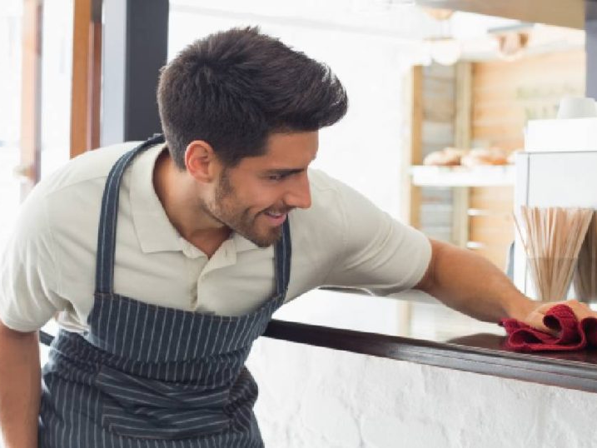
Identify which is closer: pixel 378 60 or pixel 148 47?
pixel 148 47

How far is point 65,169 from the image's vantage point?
1.69 meters

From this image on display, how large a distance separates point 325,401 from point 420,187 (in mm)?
5200

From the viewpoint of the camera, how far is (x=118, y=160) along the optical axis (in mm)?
1709

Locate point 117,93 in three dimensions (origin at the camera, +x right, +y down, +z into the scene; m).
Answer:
(-0.47, -0.34, 2.57)

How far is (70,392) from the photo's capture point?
178 cm

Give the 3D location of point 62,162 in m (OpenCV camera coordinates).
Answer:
(-0.76, -0.20, 3.20)

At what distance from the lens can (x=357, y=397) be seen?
2064 mm

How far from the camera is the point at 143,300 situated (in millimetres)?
1678

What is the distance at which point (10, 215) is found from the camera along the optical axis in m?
3.22

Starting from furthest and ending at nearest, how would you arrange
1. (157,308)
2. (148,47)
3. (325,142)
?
(325,142) → (148,47) → (157,308)

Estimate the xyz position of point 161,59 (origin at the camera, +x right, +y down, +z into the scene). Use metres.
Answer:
(-0.35, -0.43, 2.58)

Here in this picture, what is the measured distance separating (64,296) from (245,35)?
1.71ft

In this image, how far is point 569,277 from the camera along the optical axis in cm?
187

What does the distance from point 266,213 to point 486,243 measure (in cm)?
610

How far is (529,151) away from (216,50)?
1.57 metres

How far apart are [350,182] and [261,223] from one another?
219 inches

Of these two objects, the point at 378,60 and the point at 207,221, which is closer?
the point at 207,221

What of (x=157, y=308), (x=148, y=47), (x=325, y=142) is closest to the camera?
(x=157, y=308)

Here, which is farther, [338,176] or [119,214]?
[338,176]

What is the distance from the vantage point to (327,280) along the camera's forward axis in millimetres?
1846

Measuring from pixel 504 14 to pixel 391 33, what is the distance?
384 centimetres

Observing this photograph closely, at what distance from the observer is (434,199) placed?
24.5 ft
